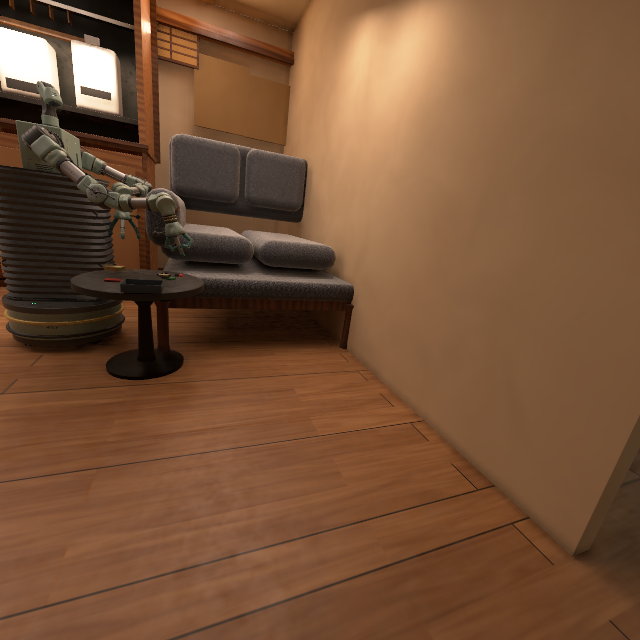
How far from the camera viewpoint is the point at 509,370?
106.9 centimetres

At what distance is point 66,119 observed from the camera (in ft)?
9.336

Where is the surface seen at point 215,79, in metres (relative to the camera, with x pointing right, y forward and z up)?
(-1.087, 3.261, 2.502)

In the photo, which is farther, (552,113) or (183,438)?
(183,438)

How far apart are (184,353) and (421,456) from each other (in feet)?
4.530

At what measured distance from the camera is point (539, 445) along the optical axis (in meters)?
0.975

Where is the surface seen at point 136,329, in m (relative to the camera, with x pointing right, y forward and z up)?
(-1.227, 2.095, -0.064)

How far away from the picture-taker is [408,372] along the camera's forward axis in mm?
1571

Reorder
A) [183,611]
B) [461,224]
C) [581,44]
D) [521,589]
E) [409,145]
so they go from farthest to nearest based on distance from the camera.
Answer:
[409,145]
[461,224]
[581,44]
[521,589]
[183,611]

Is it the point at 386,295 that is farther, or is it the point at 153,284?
the point at 386,295

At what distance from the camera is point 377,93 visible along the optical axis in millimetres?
1845

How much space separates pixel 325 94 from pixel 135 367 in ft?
8.263

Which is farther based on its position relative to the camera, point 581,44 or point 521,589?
point 581,44

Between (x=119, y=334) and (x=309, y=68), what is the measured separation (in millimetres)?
2880

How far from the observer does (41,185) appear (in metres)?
1.520

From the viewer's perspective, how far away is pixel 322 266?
221.4 cm

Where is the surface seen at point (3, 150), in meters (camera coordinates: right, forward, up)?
(-2.344, 2.321, 1.255)

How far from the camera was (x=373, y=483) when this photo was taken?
106.2cm

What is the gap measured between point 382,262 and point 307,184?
5.261 feet

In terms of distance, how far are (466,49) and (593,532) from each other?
5.649 feet

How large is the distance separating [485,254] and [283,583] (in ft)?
3.889

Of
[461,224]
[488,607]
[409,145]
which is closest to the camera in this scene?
[488,607]

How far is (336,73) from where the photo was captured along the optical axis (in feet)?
7.808
